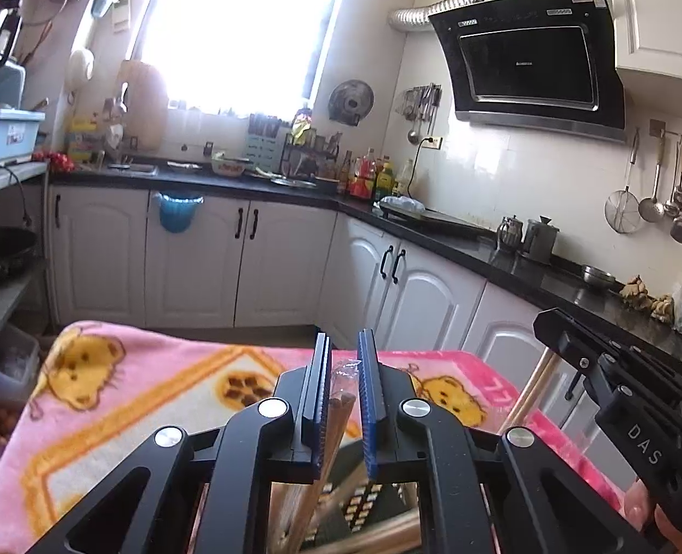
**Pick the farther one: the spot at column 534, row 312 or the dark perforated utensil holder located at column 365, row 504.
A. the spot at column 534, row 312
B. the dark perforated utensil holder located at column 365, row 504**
A. the spot at column 534, row 312

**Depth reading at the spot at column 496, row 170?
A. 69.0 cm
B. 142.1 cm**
B. 142.1 cm

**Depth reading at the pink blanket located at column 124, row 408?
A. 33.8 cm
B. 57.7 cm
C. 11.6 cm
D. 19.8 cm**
A. 33.8 cm

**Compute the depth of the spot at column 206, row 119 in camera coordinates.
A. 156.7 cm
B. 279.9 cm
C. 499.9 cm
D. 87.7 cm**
A. 156.7 cm

